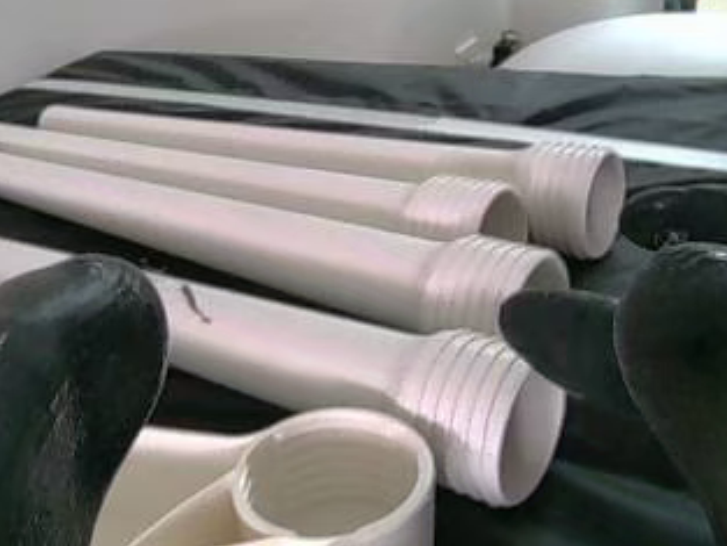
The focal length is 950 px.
- Give me the direct distance from point 567,489 to the threaded socket at 333,496.
- around 2.9 inches
- is the threaded socket at 333,496 nearer to camera compared to point 300,328
True or false?
- true
- distance from camera to point 463,456?
- around 10.8 inches
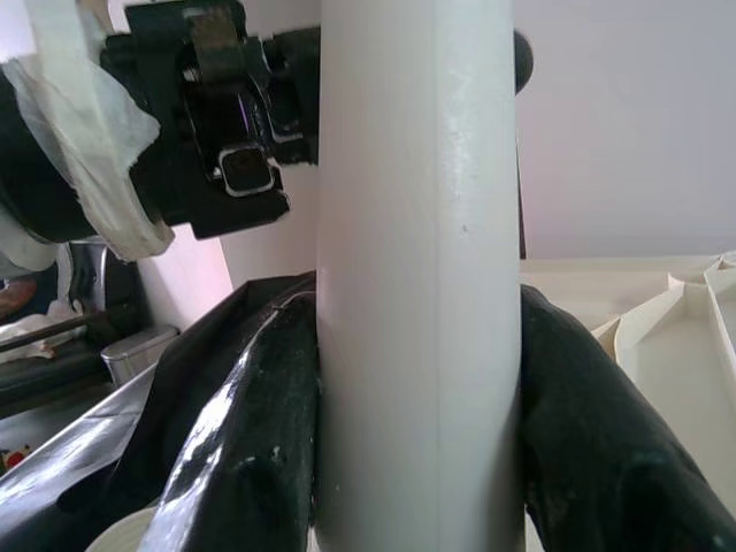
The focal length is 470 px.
- Give me the direct distance from point 390,322 to point 420,400.
- around 0.4 inches
- distance from camera to the leg at 421,289?
- around 2.5 inches
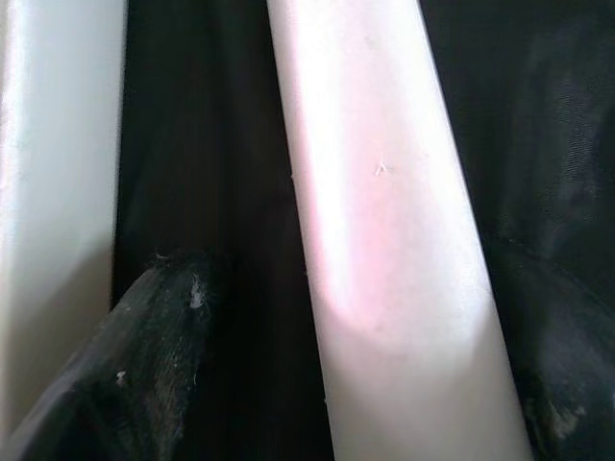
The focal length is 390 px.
- Give me the direct distance from point 367,278 to the leg at 384,221.
- around 0.4 inches
- distance from camera to point 516,289?
- around 2.8 inches
